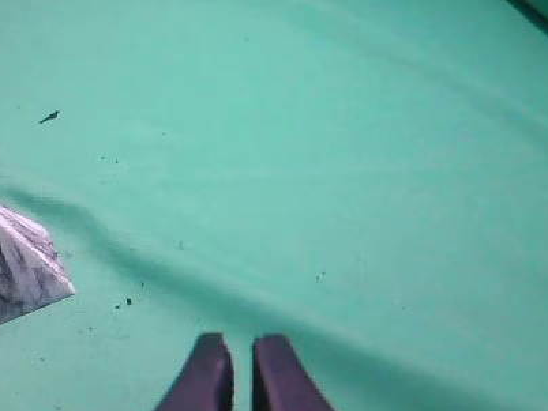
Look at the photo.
I'd like to know which is nearer the camera: the spot at pixel <505, 187> or the spot at pixel <67, 10>. the spot at pixel <505, 187>
So how far away from us is the spot at pixel <211, 281> in this picture (mm)? Say it as you would aloud. three hundred twenty-one millimetres
What is the direct line distance between the spot at pixel <340, 200> and the spot at pixel <423, 327> (mm)? Say it as you would aloud. ninety-four millimetres
What's the distance from my viewpoint to the spot at pixel <423, 327> (mm)? Say it as you would aloud. two hundred ninety-two millimetres
